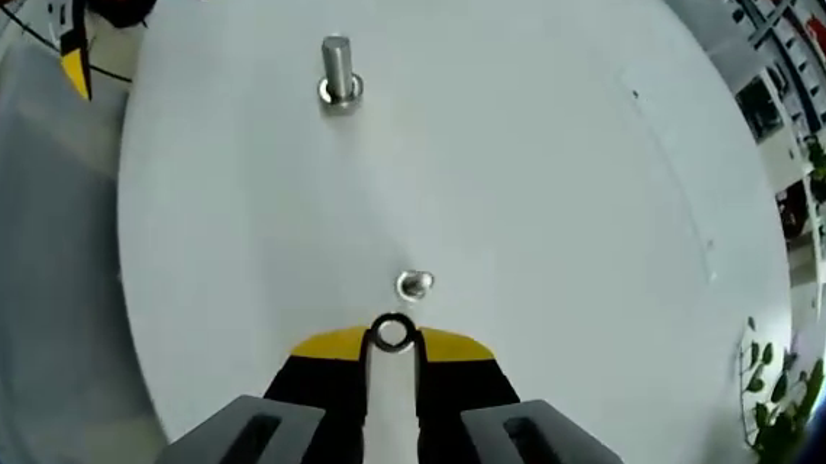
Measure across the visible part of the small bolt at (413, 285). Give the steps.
Actual span ≈ 2.4 cm
Opposite edges: (396, 285), (432, 285)
Span in the image = 432 − 396 = 36 px
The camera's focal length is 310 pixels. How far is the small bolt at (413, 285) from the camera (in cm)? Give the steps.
Distance = focal length × actual span ÷ span in the image = 310 × 2.4 ÷ 36 = 20.7 cm
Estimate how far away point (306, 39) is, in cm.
27.2
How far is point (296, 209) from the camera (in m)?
0.214
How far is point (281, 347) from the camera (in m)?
0.181
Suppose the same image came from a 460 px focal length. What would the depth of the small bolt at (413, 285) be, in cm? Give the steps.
Distance = focal length × actual span ÷ span in the image = 460 × 2.4 ÷ 36 = 30.7 cm
